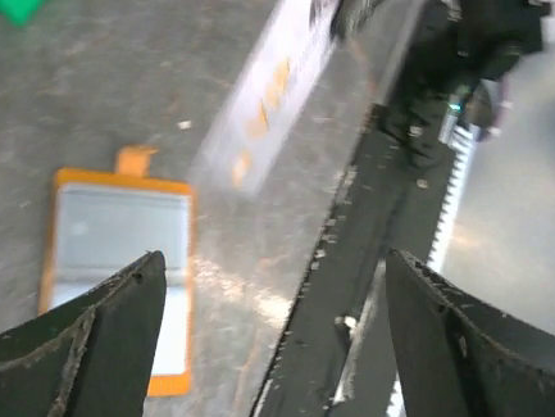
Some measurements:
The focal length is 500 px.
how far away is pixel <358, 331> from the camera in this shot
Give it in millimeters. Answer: 438 millimeters
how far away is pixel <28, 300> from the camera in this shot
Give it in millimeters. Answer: 341 millimeters
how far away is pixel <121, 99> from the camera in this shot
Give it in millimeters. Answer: 398 millimeters
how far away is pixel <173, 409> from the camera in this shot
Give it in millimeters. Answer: 366 millimeters
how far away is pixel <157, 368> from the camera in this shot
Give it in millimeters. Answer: 357 millimeters
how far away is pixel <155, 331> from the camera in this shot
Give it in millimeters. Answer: 134 millimeters
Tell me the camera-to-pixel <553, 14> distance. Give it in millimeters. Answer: 396 millimeters
